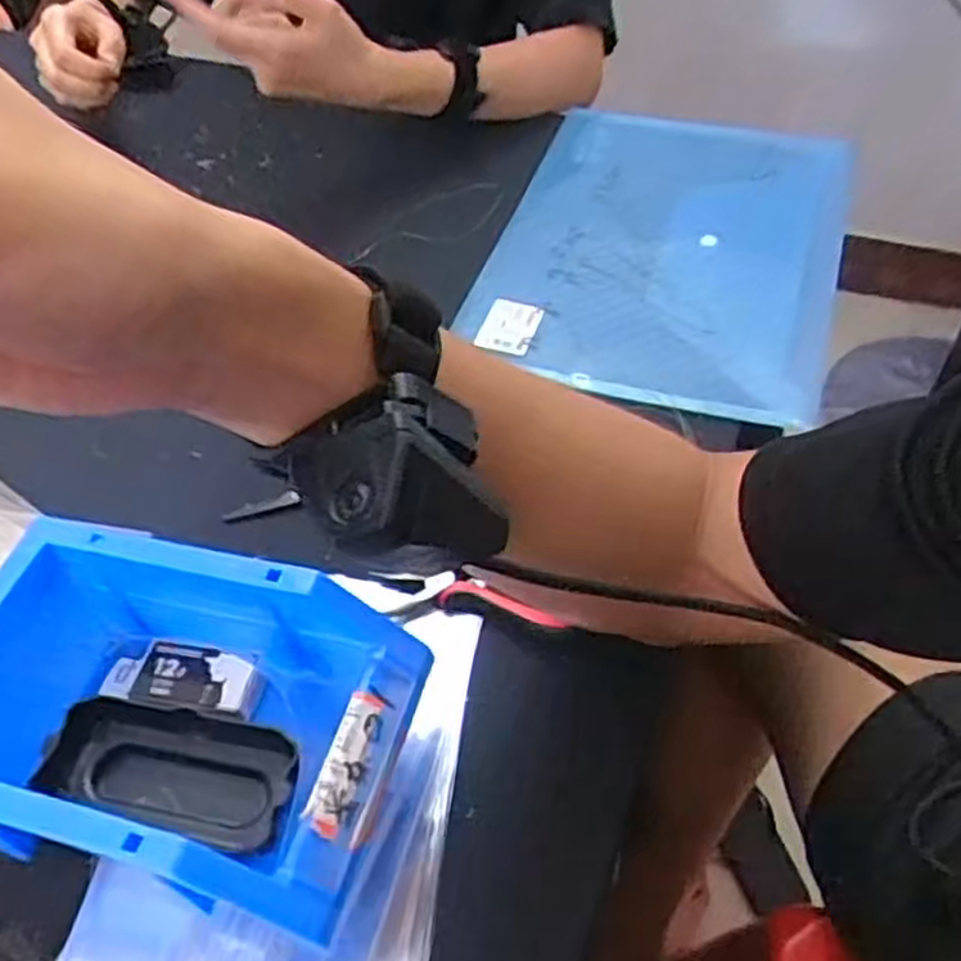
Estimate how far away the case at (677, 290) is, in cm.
65.4
